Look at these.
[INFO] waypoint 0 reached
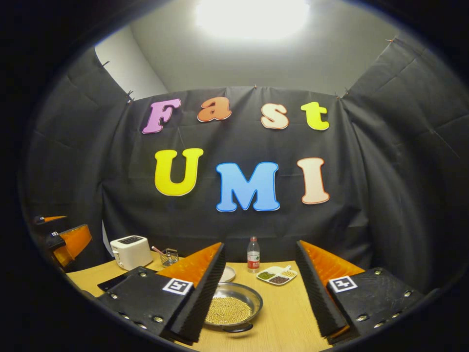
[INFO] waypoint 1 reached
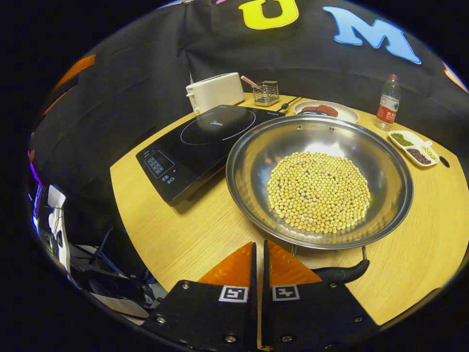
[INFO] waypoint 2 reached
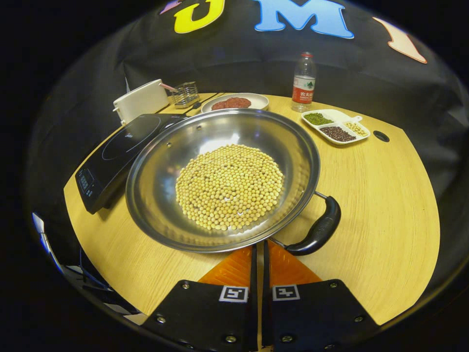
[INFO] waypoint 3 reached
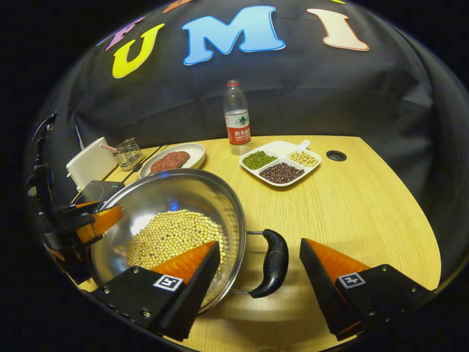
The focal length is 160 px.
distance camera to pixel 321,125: 17 inches
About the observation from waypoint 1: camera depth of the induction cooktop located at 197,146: 12 inches
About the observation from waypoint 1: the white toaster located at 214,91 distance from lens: 19 inches
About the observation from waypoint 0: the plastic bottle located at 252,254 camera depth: 25 inches
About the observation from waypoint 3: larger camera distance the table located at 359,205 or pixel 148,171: pixel 148,171
